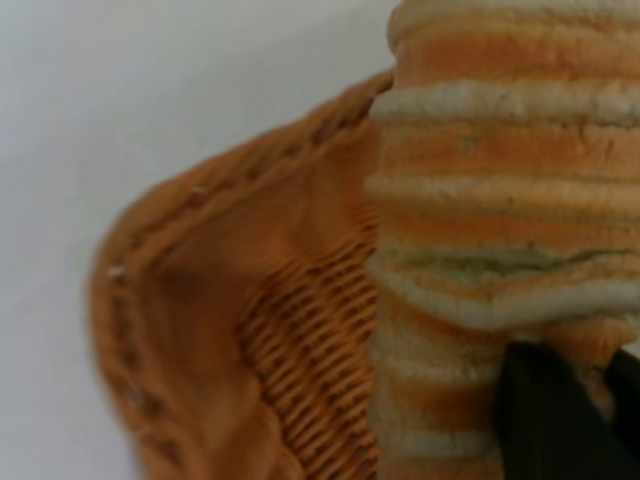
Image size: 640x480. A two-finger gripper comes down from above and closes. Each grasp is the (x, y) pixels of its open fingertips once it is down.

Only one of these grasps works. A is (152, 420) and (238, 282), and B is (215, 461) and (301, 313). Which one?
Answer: B

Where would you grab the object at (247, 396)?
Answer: [[189, 461], [310, 305]]

